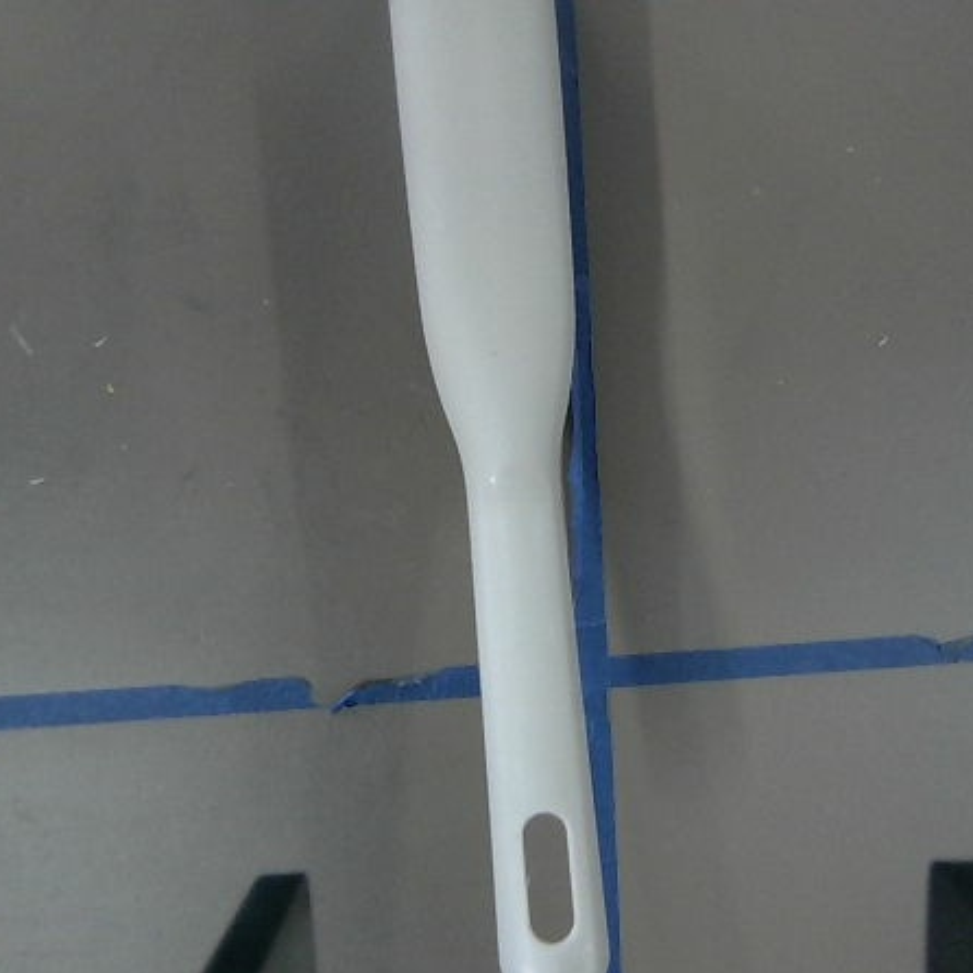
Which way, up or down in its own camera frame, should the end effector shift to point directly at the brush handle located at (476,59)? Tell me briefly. I'd say up.
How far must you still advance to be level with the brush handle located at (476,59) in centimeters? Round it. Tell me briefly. 9 centimetres along the approach axis.
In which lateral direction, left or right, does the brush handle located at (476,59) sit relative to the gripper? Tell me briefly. My answer: left.
